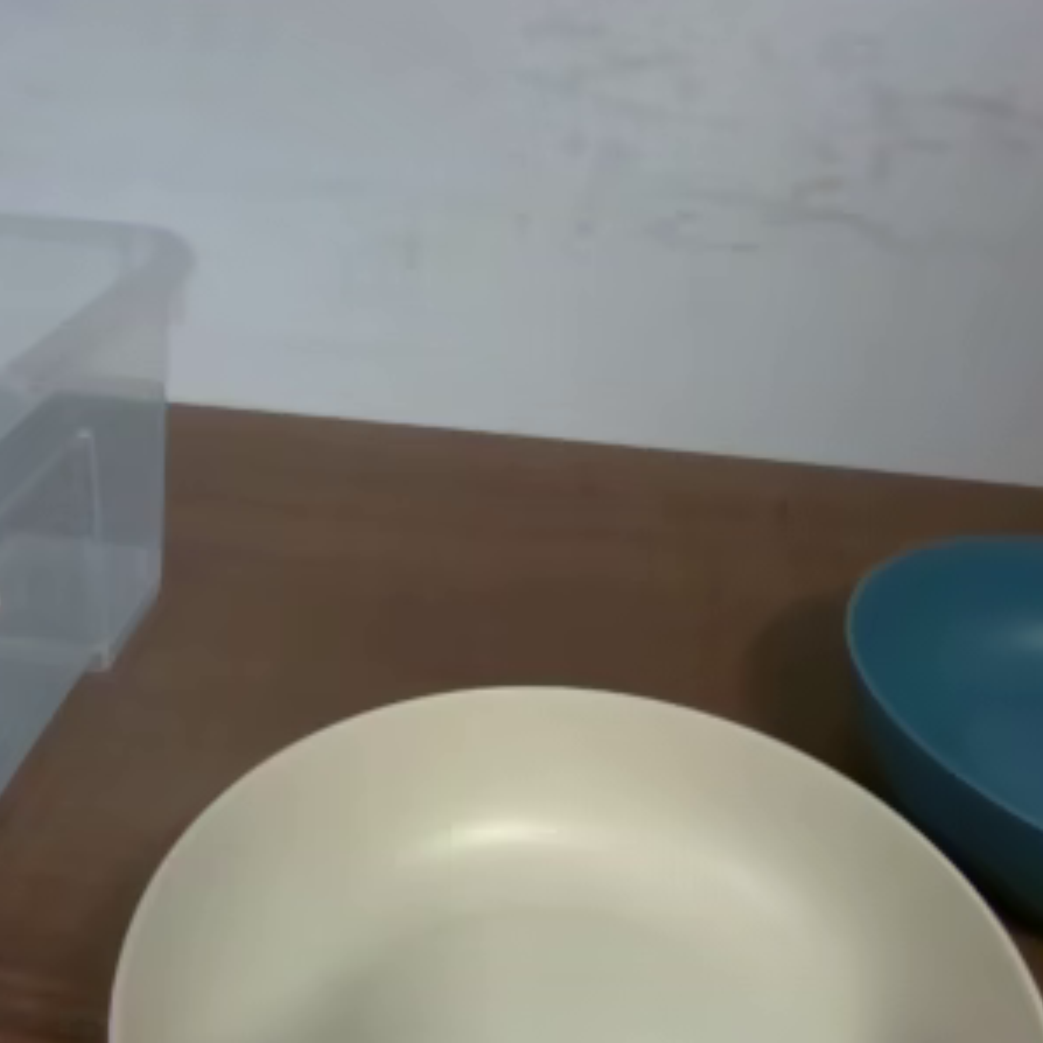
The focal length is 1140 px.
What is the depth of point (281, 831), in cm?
29.9
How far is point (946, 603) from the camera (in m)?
0.437
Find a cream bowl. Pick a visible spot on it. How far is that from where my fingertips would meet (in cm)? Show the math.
Where the fingertips would meet: pixel (494, 977), depth ≈ 9.5 cm
Cream bowl: pixel (593, 964), depth ≈ 30.9 cm
Forward = object depth − fingertip depth = 30.9 − 9.5 = 21.4 cm
Right of the fingertips ≈ 2.6 cm
Down from the fingertips ≈ 7.5 cm
Distance = √(forward² + right² + down²) = √(21.4² + 2.6² + 7.5²) = 22.8 cm
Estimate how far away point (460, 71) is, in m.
0.533
